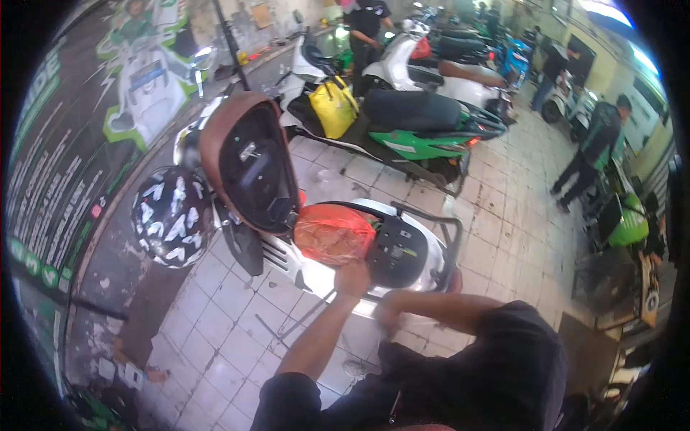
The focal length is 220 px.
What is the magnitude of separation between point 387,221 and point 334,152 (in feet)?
4.256

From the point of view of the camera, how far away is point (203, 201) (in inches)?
19.10

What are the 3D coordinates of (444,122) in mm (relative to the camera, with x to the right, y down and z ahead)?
(599, -552, 1180)

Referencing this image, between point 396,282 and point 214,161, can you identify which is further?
point 396,282

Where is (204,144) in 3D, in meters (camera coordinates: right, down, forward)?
(-0.373, -0.181, 0.478)

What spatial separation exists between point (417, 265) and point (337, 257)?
28.4cm

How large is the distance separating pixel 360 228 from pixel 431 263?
0.292m

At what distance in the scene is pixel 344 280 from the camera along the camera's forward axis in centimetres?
52.7

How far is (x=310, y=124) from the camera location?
1.692 metres

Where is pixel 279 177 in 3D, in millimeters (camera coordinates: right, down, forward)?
(-269, -143, 863)

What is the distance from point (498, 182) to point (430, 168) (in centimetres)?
110.0

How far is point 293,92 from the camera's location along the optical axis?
4.503ft

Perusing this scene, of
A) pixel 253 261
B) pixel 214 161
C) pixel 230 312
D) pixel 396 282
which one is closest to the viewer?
pixel 214 161

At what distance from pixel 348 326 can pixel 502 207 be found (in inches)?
68.25

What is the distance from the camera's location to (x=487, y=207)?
174.1cm

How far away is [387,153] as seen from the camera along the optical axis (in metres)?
1.541

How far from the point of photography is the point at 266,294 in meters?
1.445

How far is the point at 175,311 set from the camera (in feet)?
4.344

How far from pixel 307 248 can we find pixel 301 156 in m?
1.359

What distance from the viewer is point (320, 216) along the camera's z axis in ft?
2.773

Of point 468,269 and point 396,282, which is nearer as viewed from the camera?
point 396,282

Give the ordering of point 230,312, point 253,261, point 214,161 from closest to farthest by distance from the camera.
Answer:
point 214,161 → point 253,261 → point 230,312

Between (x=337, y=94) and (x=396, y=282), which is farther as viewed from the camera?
(x=337, y=94)
